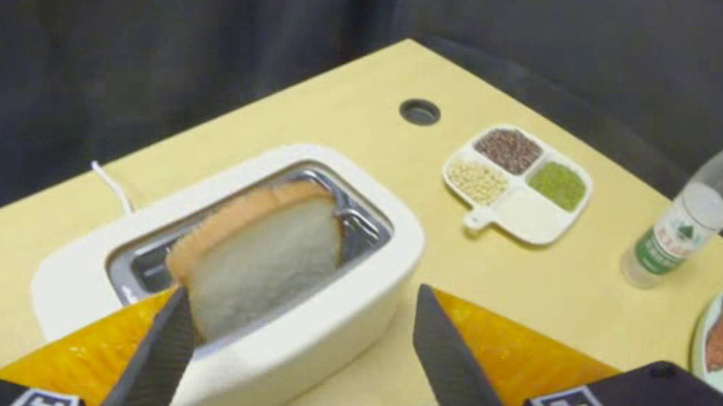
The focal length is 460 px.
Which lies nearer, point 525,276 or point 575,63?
point 525,276

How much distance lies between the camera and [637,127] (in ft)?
1.985

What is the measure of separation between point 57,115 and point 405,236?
64.1 cm

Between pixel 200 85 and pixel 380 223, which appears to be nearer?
pixel 380 223

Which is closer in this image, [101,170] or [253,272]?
[253,272]

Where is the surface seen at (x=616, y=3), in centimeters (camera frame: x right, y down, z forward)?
(36.9, -29.7, 51.3)

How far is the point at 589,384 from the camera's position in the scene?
0.269ft

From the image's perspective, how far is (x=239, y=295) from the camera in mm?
205

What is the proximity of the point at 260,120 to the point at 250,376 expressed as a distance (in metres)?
0.420

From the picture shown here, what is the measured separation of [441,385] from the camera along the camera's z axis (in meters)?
0.121

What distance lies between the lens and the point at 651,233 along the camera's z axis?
0.400 m

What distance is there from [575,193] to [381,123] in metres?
0.260

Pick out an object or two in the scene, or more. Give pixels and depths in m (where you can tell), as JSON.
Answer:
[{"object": "white toaster", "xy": [320, 336], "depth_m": 0.214}, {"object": "wooden table", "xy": [600, 286], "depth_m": 0.436}, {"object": "water bottle", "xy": [695, 211]}]

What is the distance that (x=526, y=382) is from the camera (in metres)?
0.095

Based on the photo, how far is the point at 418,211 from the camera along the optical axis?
48.0 cm

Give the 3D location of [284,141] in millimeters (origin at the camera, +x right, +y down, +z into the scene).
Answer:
(-91, -82, 527)

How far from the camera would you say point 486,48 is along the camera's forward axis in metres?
0.709

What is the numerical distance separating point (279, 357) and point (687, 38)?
2.084ft
